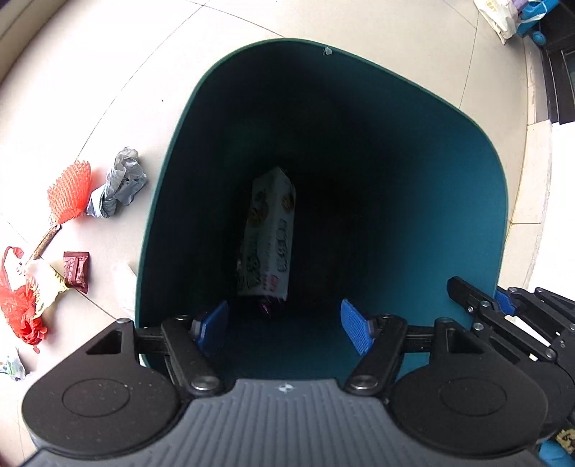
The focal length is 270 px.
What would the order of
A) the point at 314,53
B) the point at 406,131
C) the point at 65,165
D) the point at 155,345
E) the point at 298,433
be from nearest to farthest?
1. the point at 298,433
2. the point at 155,345
3. the point at 314,53
4. the point at 406,131
5. the point at 65,165

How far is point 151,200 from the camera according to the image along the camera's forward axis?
0.358 m

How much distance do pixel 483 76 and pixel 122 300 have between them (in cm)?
91.6

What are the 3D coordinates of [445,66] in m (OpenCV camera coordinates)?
(0.361, -0.395, 0.431)

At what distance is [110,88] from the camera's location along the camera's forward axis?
333mm

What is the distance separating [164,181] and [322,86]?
126 millimetres

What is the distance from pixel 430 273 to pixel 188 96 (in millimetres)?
404

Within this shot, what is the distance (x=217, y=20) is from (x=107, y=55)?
214 millimetres

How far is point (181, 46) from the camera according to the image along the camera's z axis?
349 mm

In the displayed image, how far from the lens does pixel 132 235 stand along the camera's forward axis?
356 millimetres

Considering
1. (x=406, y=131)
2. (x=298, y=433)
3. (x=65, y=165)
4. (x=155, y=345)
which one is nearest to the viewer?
(x=298, y=433)

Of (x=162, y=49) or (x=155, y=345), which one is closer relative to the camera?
(x=155, y=345)

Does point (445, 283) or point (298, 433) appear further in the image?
point (445, 283)

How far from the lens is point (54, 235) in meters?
0.331

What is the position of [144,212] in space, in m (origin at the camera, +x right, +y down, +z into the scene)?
(-0.206, -0.044, 0.357)

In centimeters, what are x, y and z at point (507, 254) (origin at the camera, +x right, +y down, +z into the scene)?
(48.5, 2.7, 44.1)

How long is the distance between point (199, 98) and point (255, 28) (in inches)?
15.62

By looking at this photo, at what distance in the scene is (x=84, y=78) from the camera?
321 mm

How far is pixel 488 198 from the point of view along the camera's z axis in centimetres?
15.8

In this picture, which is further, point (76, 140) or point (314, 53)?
point (76, 140)

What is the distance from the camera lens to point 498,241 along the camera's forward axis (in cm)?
14.4

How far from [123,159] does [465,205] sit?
387 millimetres

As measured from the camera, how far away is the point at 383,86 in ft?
0.484
